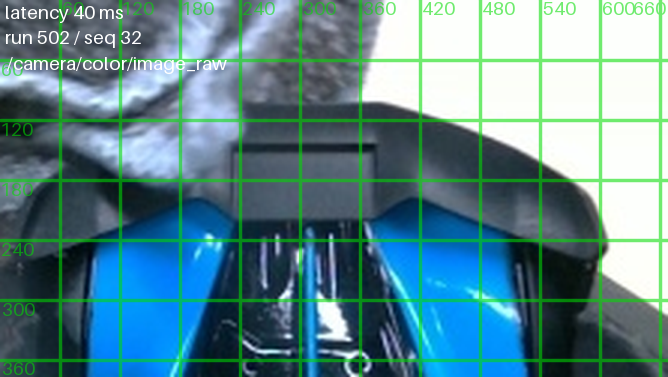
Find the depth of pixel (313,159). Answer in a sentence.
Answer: I'd estimate 0.072 m.
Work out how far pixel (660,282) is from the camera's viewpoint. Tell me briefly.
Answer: Estimated at 0.192 m.
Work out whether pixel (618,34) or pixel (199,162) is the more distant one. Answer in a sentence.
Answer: Pixel (618,34), it's more distant.
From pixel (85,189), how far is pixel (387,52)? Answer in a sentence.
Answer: It comes to 0.169 m.
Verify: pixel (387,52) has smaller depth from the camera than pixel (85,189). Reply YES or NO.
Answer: NO
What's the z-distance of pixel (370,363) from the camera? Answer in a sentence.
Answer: Its depth is about 0.073 m.
